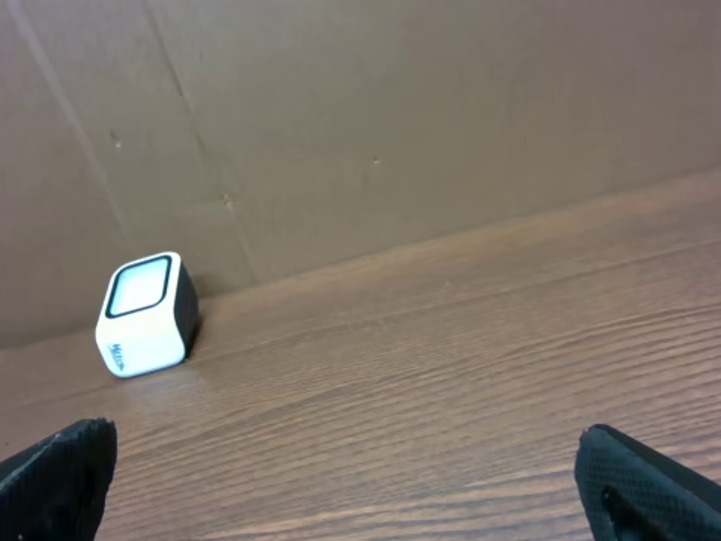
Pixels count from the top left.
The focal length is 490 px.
### Find the depth of point (x=371, y=208).
A: 62.2 cm
B: 255.3 cm
C: 126.0 cm
D: 30.7 cm
A

### What depth does the camera see point (x=618, y=510) at?
A: 18.0 cm
B: 8.3 cm
B

### What depth does the camera see point (x=391, y=376) at?
A: 182.6 cm
B: 86.3 cm
C: 19.3 cm
D: 40.8 cm
D

### From the camera, how far is point (x=362, y=191)?
A: 61.3 cm
B: 101.3 cm
A

